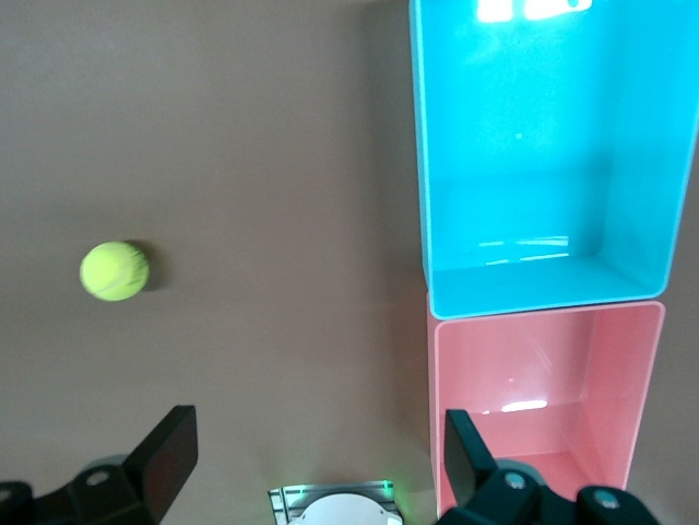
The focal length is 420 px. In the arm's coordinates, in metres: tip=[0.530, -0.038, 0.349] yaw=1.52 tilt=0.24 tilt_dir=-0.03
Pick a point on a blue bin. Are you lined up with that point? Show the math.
Blue bin: at (524, 143)
Spot straight below the gripper: (337, 209)
Gap right in the picture ≈ 0.211 m
Gap up in the picture ≈ 0.074 m
Picture right, in the arm's axes = (cos(yaw), sin(yaw)) = (cos(1.52), sin(1.52)) = (0.051, 0.999)
Picture up, in the arm's axes = (-sin(yaw), cos(yaw)) = (-0.999, 0.051)
Move = gap right × picture right + gap up × picture up = 0.211 × (0.051, 0.999) + 0.074 × (-0.999, 0.051) = (-0.063, 0.215) m
New position = tip + move = (0.530, -0.038) + (-0.063, 0.215) = (0.467, 0.177) m
Length of the move = √((-0.063)² + 0.215²) = 0.224 m
Lined up (within 0.02 m)? 0.224 ≥ 0.02, so no
